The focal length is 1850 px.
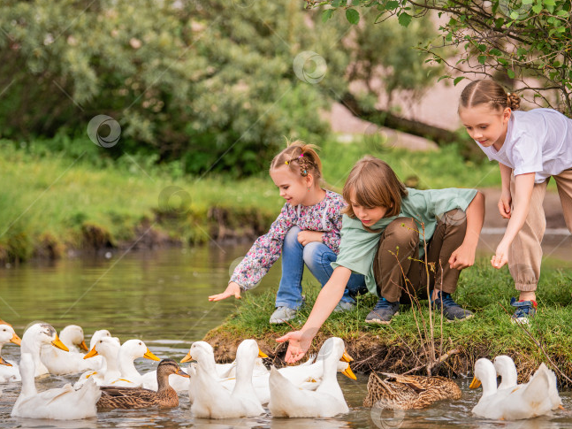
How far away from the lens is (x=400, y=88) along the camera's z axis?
49.7m

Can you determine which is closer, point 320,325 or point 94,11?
point 320,325

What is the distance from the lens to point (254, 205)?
3700 cm

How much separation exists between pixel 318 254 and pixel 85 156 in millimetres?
31508

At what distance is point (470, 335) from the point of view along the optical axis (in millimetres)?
11157

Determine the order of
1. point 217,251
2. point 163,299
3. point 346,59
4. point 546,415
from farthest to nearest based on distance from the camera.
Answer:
1. point 346,59
2. point 217,251
3. point 163,299
4. point 546,415

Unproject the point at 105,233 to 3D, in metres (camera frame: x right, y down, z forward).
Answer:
(-2.99, 0.31, 30.64)

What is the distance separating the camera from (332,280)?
11.0 m

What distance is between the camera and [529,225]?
11297 mm

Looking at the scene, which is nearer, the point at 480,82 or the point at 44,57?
the point at 480,82

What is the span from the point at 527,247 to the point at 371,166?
42.2 inches

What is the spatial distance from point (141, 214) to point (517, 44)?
2055 centimetres

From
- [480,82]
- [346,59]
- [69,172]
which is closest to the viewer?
[480,82]

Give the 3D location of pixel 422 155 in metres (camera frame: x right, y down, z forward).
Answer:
(3.72, -1.62, 50.42)

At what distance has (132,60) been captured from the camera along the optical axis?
43.5 m

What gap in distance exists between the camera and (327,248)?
40.4ft

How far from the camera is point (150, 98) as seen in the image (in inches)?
1832

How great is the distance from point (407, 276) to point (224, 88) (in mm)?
30523

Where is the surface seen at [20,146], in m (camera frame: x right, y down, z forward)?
(-6.13, -1.57, 42.69)

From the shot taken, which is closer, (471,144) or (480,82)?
(480,82)

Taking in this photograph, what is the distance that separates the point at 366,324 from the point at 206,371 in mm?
2793

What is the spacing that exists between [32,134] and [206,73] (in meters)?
4.57

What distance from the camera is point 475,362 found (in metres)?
10.8
